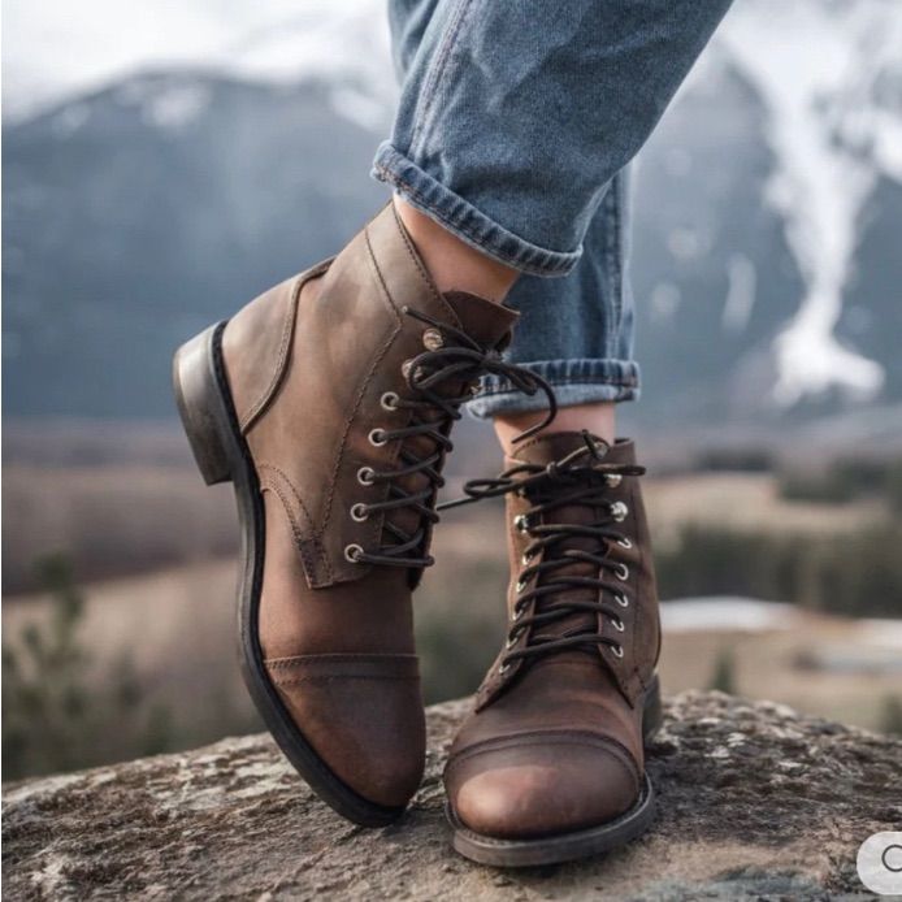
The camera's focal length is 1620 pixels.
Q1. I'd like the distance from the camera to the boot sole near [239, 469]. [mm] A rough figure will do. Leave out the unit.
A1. 864

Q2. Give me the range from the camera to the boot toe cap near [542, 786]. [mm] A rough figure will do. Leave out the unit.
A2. 741

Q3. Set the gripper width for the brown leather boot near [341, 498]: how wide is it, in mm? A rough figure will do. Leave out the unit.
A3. 116

